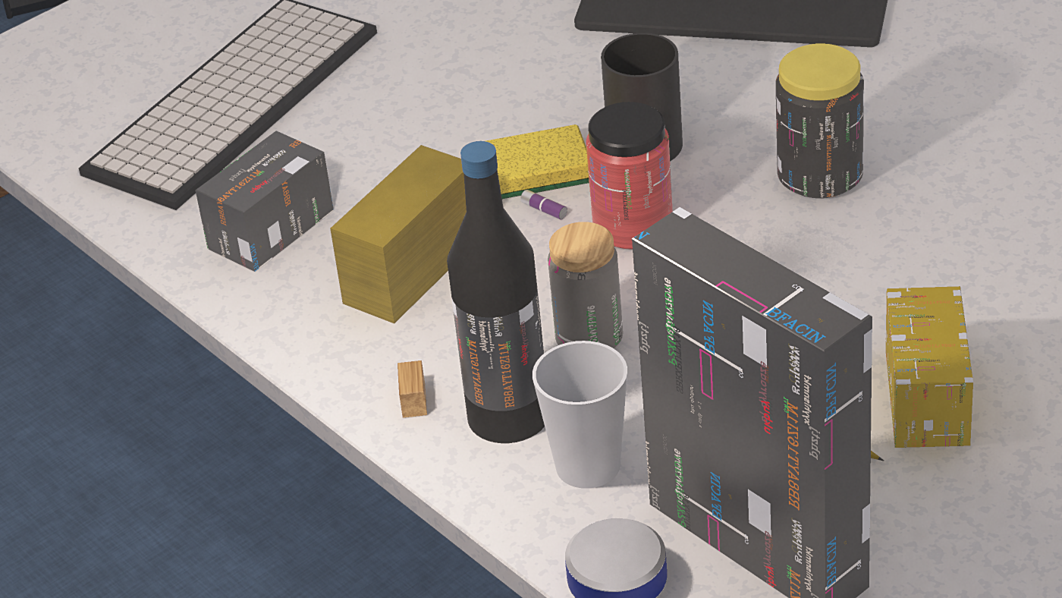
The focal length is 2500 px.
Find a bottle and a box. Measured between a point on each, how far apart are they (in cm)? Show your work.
Bottle: pixel (494, 308), depth ≈ 216.2 cm
Box: pixel (928, 367), depth ≈ 218.3 cm
Difference in the image plane ≈ 38.2 cm
Depth difference = 218.3 - 216.2 = 2.1 cm
Straight-line distance = sqrt(difference in the image plane^2 + depth difference^2) = sqrt(38.2^2 + 2.1^2) = 38.3 cm
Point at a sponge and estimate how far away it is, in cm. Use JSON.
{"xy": [541, 161], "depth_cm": 254.4}
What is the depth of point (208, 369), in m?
3.365
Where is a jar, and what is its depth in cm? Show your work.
Location: (585, 284)
Edge pixels: (551, 288), (619, 283)
Size in the image = sqrt((619 - 551)^2 + (288 - 283)^2) = 68 px
Physical size ≈ 6.3 cm
Distance = focal length * physical size / size in the image = 2500 * 6.3 / 68 = 231.6 cm
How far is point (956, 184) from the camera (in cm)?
250.2
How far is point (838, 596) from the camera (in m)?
2.063
